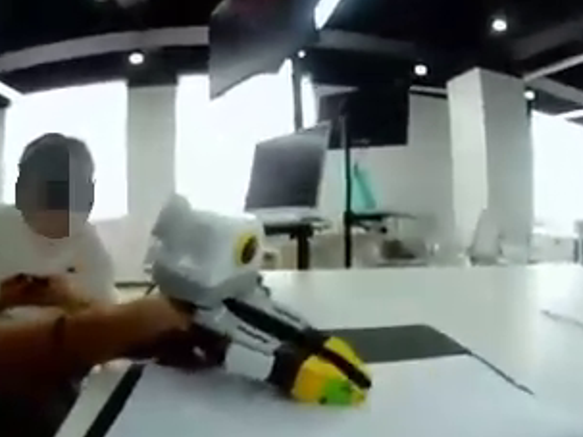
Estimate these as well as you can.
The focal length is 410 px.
- which farther point (14, 114) vs point (101, 293): Point (14, 114)
- which farther point (87, 95) vs point (110, 318): Point (87, 95)
- which farther point (293, 47) vs point (25, 91): Point (25, 91)
- viewer distance to point (449, 210): 4.94 m
- real distance point (449, 210) to point (87, 95): 4.73 m
